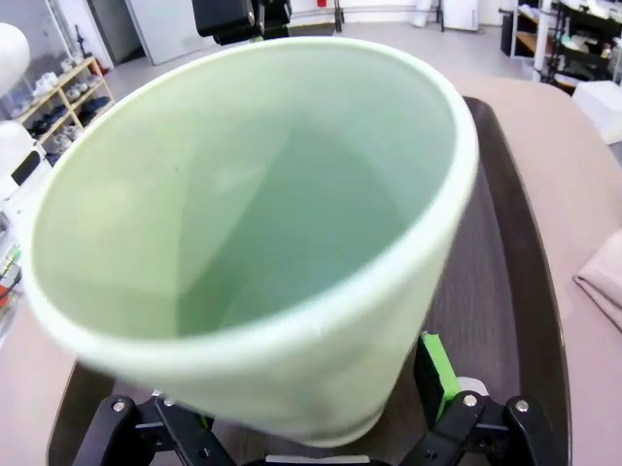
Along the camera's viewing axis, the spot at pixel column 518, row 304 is 0.18 meters out.
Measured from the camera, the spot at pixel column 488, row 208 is 0.23 meters away.
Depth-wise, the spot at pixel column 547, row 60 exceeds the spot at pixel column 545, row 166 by 1.61 meters.
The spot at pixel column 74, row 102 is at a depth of 2.25 meters.
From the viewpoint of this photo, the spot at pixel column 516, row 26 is 2.12 meters away.
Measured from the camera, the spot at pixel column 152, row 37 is 3.17 meters away.
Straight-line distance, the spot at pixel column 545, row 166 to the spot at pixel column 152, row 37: 4.18 meters.
